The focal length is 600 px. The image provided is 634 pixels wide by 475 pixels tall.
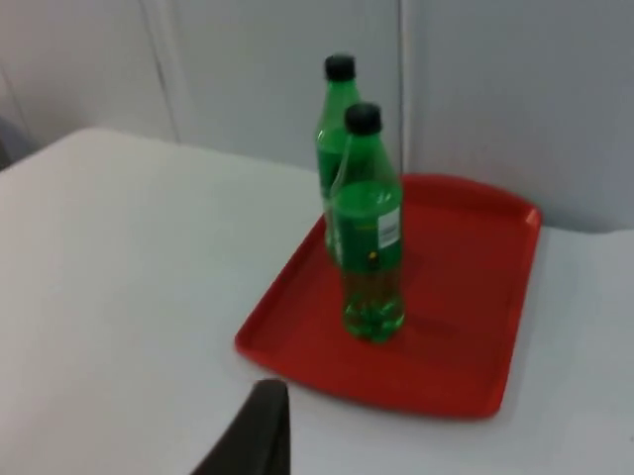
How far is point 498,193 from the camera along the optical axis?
2.463 ft

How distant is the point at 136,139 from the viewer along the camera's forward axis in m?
1.039

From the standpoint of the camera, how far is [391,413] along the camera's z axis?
529mm

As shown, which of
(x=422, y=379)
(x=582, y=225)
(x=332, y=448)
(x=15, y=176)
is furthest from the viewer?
(x=15, y=176)

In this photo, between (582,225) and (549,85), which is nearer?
(549,85)

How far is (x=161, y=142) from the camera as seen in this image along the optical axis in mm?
1019

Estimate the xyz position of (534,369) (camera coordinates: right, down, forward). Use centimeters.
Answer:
(19.9, 10.5, 55.4)

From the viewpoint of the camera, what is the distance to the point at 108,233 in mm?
808

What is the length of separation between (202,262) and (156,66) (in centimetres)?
38.0

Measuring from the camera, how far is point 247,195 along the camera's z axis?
0.856m

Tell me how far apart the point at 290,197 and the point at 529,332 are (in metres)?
0.381

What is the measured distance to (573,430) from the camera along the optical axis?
0.499 metres

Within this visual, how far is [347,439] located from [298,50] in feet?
1.687

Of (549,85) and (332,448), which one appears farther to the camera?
(549,85)

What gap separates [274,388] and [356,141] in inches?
15.71

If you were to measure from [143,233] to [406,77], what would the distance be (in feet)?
1.287

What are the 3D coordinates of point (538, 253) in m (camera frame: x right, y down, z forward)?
(0.252, -0.001, 0.688)

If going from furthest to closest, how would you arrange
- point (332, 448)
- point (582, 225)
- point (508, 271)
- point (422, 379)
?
point (582, 225)
point (508, 271)
point (422, 379)
point (332, 448)

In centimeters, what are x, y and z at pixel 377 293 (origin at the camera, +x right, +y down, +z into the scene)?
(5.8, 3.6, 56.2)

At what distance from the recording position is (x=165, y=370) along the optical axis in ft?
1.951

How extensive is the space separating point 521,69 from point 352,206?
0.302 metres

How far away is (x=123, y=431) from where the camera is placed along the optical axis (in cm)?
53.9

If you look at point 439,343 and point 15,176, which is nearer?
point 439,343
